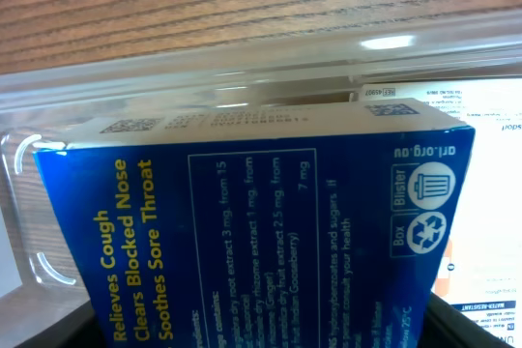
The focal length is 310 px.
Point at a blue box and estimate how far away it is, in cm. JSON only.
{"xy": [254, 223], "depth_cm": 6.2}
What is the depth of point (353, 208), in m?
0.062
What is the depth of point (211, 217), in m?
0.062
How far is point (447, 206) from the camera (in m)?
0.060
